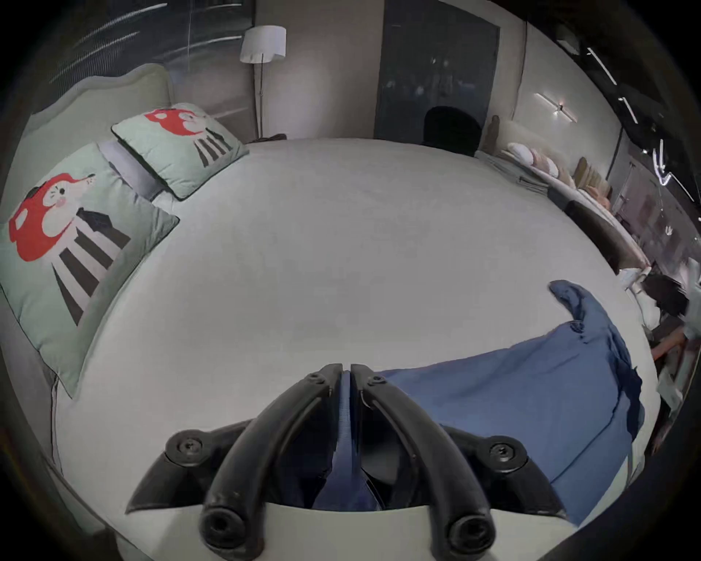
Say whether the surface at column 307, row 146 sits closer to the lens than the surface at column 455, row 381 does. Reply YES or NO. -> NO
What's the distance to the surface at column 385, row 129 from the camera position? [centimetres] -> Approximately 201.9 cm.
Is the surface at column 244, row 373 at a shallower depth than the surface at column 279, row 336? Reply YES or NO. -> YES
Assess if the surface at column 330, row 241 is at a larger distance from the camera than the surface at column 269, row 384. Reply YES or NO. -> YES
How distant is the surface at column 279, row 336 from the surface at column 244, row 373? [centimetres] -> Approximately 5.2 cm.
